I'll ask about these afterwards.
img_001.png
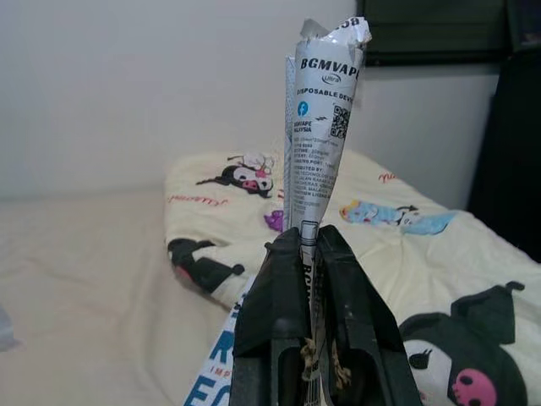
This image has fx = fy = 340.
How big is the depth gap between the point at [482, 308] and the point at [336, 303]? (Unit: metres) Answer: 0.316
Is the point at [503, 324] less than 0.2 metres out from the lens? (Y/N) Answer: N
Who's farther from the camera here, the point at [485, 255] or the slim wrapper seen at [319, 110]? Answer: point at [485, 255]
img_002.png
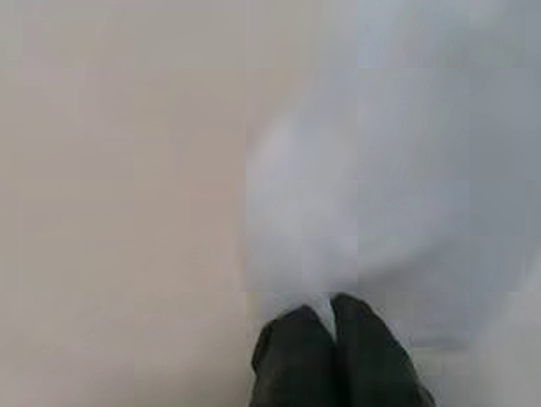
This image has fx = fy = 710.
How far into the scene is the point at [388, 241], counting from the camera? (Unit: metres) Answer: 0.104
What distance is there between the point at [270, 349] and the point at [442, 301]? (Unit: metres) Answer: 0.031
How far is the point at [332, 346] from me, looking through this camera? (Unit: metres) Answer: 0.085
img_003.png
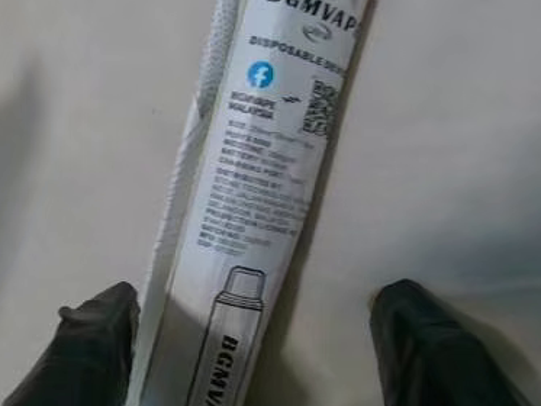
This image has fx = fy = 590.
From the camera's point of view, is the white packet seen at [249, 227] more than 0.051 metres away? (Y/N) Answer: Y
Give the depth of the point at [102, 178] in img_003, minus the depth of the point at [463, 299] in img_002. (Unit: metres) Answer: 0.026
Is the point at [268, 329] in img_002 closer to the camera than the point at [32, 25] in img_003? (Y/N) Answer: Y
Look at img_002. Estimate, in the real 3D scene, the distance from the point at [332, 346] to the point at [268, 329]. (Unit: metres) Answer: 0.011
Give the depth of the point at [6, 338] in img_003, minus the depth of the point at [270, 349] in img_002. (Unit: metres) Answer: 0.062
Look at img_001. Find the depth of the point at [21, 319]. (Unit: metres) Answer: 0.516
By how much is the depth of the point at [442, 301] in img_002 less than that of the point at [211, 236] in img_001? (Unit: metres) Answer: 0.519
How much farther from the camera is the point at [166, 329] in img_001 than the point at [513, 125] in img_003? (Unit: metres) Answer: 0.404
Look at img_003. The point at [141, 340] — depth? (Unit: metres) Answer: 0.110
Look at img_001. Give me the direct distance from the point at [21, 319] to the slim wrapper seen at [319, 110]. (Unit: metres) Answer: 0.611
